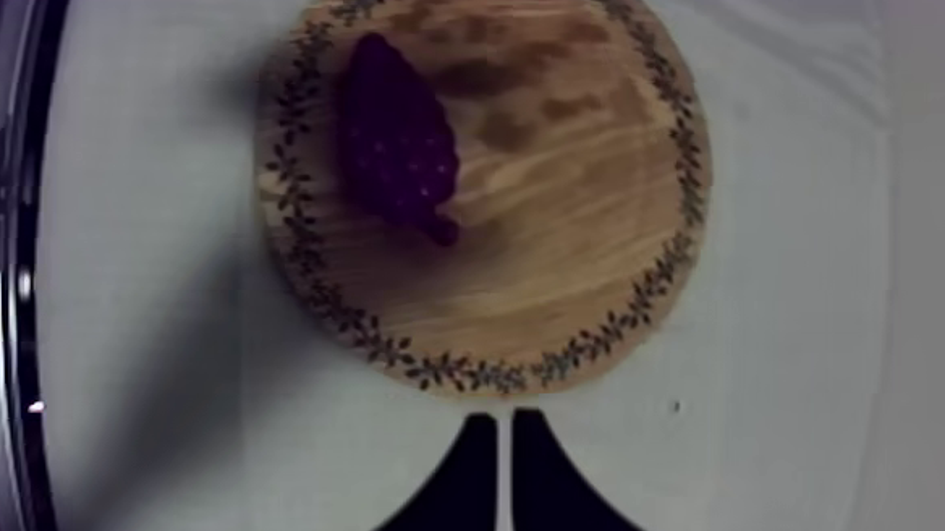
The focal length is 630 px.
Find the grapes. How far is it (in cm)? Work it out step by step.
Position in the image: (394, 131)
Opposite edges: (335, 139), (453, 139)
Apparent span = 453 - 335 = 118 px
Actual span ≈ 6.5 cm
Depth = focal length × actual span / apparent span = 630 × 6.5 / 118 = 34.7 cm
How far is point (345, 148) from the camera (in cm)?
32.2
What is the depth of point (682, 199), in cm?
42.4
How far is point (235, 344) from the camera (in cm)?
33.6
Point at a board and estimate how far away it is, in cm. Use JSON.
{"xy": [584, 190], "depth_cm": 40.5}
